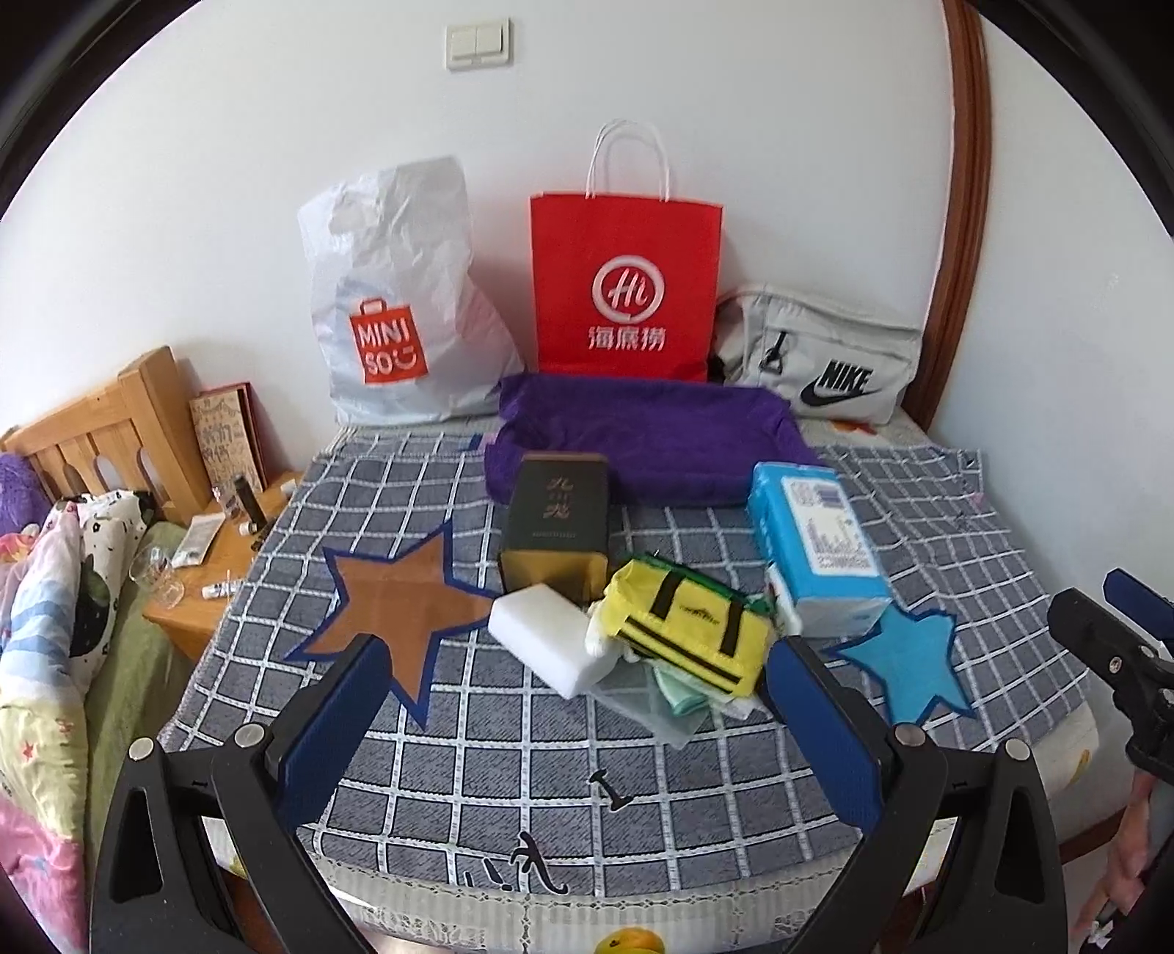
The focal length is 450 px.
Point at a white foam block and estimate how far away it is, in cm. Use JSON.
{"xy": [536, 624], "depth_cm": 28.9}
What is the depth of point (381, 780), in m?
0.24
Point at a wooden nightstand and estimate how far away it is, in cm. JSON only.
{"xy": [230, 551], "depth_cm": 60.2}
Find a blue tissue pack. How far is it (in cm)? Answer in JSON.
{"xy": [808, 534], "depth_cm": 33.2}
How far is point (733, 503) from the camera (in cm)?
43.5
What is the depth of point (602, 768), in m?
0.25
